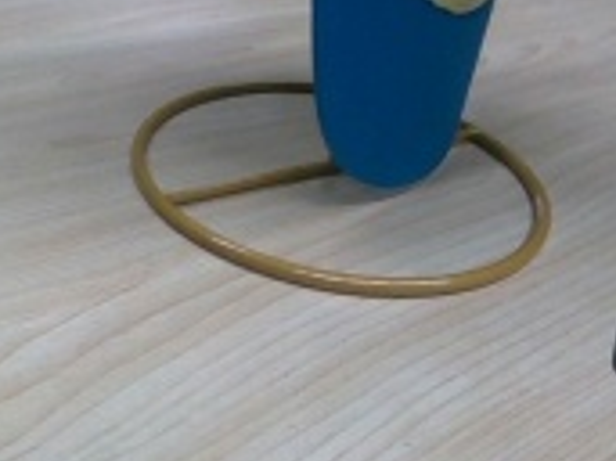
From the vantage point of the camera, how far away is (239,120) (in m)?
0.342

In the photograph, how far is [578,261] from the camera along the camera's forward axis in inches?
11.25

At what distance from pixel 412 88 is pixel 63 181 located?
0.127 meters

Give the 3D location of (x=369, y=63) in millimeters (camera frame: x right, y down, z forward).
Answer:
(19, -55, 260)

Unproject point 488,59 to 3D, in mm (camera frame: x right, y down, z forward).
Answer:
(98, -96, 453)

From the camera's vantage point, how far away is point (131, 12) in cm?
44.5

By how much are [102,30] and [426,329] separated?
0.878ft

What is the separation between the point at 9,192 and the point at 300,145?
0.403 ft

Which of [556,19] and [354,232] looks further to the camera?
[556,19]

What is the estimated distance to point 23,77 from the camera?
13.79 inches

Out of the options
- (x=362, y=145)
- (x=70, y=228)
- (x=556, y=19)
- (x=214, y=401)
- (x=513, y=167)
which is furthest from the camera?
(x=556, y=19)

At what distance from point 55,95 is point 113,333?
16.3 centimetres

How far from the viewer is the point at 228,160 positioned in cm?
30.8

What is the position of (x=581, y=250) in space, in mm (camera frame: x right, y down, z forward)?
(93, 6, 292)

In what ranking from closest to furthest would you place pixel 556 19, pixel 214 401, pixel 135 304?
pixel 214 401
pixel 135 304
pixel 556 19

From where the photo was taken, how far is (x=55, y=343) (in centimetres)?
20.6

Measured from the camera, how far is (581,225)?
1.015 feet

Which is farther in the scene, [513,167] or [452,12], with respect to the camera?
[513,167]

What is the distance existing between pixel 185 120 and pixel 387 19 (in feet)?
0.380

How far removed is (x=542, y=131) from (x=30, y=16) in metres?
0.275

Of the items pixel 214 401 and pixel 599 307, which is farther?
pixel 599 307

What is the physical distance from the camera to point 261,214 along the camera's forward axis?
279 millimetres

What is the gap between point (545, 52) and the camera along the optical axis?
0.478m
